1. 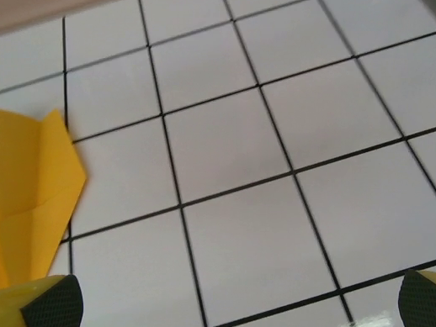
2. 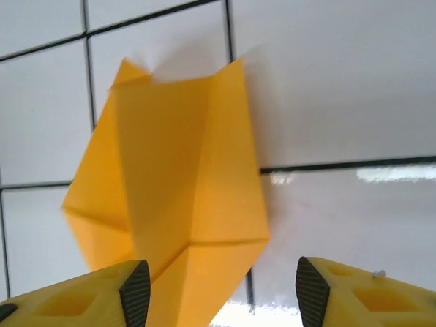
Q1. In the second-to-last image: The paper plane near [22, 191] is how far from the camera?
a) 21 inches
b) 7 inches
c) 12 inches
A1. c)

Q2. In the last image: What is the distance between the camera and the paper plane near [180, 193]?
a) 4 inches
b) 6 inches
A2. b)

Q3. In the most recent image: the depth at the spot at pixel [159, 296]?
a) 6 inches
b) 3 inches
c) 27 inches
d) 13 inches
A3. a)

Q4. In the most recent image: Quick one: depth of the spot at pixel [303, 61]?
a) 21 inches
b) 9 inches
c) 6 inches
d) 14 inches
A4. c)

